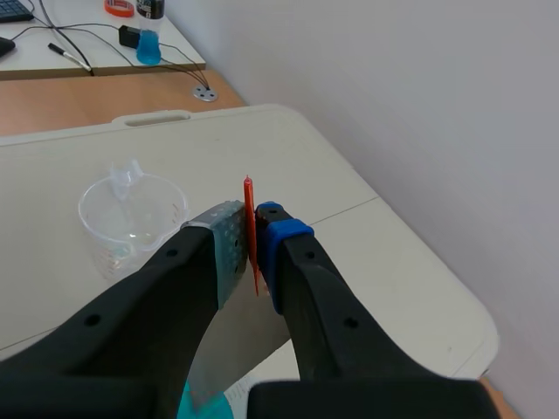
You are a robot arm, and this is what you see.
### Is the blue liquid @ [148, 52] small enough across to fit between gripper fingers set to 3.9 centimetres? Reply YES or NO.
NO.

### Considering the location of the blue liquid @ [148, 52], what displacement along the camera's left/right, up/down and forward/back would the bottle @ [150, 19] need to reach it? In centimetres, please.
Left: 3.2 centimetres, down: 5.8 centimetres and forward: 7.1 centimetres.

